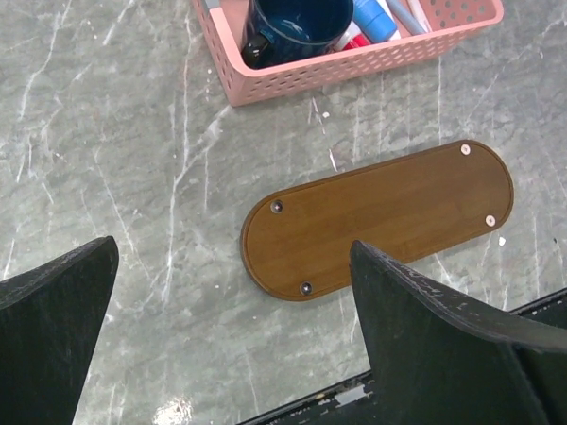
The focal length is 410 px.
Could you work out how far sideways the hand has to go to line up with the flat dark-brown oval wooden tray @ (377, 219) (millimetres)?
128 millimetres right, roughly.

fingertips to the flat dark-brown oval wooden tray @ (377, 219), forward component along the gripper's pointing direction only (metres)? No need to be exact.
Approximately 0.15 metres.

